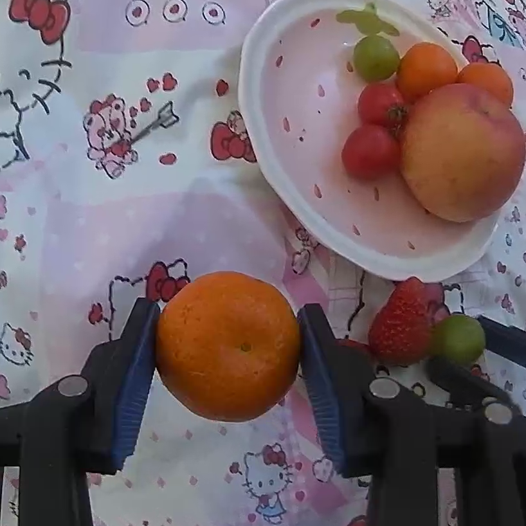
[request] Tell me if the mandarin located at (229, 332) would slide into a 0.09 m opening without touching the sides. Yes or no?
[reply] yes
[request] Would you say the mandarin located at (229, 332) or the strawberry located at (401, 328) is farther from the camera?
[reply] It's the strawberry.
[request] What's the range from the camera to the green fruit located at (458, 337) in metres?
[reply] Roughly 0.179 m from the viewpoint.
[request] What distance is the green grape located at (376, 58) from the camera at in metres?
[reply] Estimated at 0.228 m.
